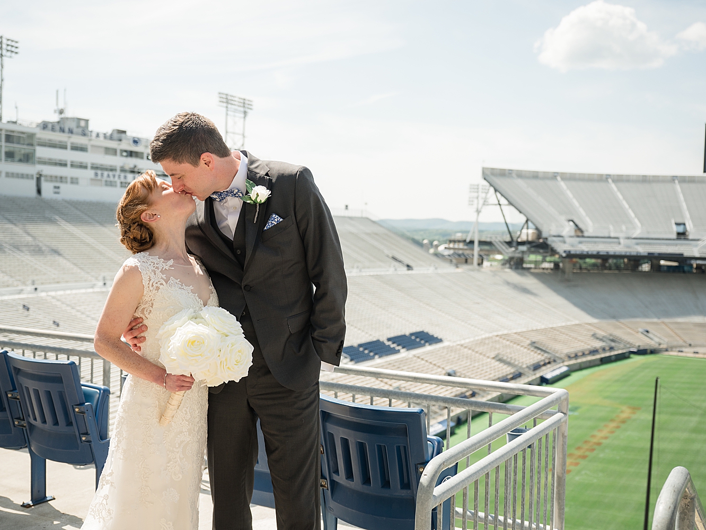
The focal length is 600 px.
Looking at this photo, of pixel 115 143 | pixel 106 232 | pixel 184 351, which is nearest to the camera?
pixel 184 351

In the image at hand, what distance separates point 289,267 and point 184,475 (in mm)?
979

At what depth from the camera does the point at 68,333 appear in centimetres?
443

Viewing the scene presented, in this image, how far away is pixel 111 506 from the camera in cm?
239

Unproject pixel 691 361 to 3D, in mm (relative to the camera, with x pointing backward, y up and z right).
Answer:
(-28366, -4616, 16309)

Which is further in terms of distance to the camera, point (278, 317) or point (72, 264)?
point (72, 264)

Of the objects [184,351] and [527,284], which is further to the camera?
[527,284]

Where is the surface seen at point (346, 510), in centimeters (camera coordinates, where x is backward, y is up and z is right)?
(-260, -107, -3)

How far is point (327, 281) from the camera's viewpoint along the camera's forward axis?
219cm

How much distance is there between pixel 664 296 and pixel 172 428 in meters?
40.7

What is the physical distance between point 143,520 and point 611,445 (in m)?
17.8

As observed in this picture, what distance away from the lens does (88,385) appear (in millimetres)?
3529

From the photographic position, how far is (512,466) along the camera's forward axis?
7.84ft

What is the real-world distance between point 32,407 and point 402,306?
28.1m

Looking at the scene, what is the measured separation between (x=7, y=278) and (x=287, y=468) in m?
25.9

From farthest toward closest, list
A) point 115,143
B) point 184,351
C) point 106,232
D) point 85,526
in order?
1. point 115,143
2. point 106,232
3. point 85,526
4. point 184,351

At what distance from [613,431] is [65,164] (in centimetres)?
3987

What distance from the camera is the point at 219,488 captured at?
2.31 m

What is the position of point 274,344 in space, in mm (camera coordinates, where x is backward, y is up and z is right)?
(-2175, -288, -285)

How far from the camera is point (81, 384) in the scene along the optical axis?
349 cm

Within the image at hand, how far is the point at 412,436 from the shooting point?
2309 mm

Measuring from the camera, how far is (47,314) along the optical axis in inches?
807

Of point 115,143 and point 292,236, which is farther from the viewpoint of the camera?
point 115,143
